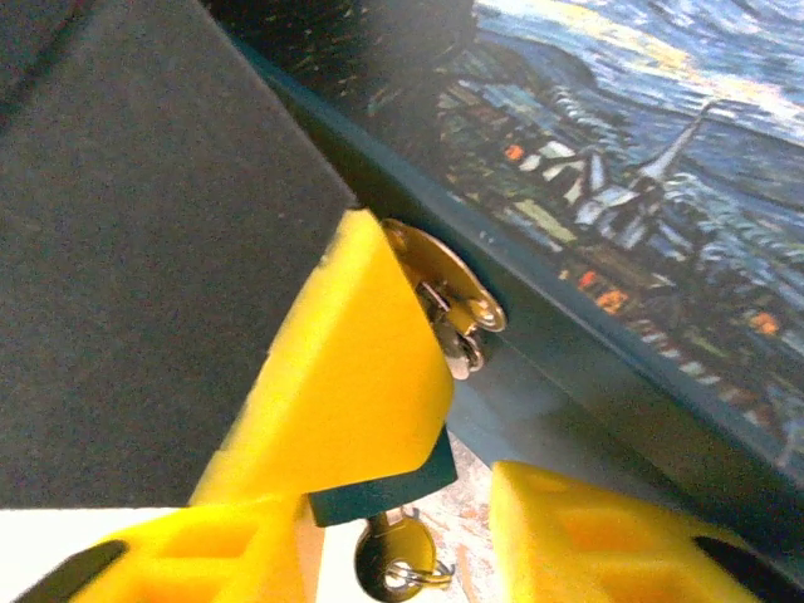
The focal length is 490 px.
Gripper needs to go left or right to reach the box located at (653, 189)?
right

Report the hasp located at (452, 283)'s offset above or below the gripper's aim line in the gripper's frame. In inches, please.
1.7 inches up

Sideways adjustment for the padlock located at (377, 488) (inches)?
0.2 inches left

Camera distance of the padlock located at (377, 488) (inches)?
roughly 3.0 inches

